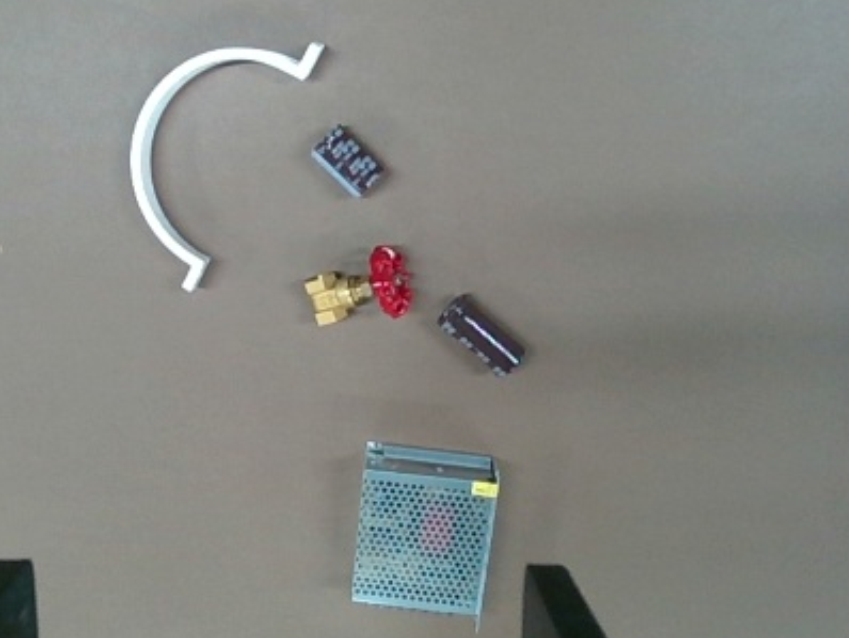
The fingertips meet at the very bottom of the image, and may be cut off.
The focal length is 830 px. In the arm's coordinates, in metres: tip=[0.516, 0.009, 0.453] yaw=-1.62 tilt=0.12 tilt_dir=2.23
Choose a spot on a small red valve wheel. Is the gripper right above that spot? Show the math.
Small red valve wheel: pixel (393, 289)
Where the gripper would land: (370, 286)
Error right in the image ~ 0.017 m
Error up in the image ~ -0.001 m
Image right, in the arm's axes = (cos(yaw), sin(yaw)) = (cos(-1.62), sin(-1.62)) = (-0.049, -0.999)
Image up, in the arm's axes = (-sin(yaw), cos(yaw)) = (0.999, -0.049)
Move = error right * image right + error up * image up = 0.017 * (-0.049, -0.999) + (-0.001) * (0.999, -0.049) = (-0.002, -0.017) m
Target = tip + move = (0.516, 0.009) + (-0.002, -0.017) = (0.514, -0.008) m
Length of the move = sqrt((-0.002)**2 + (-0.017)**2) = 0.017 m
Lined up (within 0.02 m)? 0.017 < 0.02, so yes
